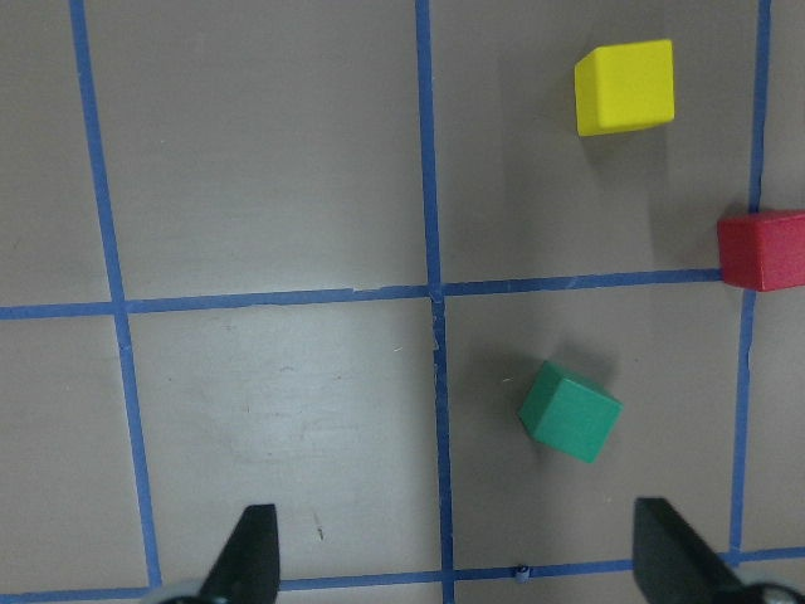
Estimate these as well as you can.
The yellow cube near <624, 81> sits 37cm from the camera.
From the viewpoint of this photo, the green cube near <569, 414> is 41cm away.
Edge to edge, the green cube near <569, 414> spans 6cm.
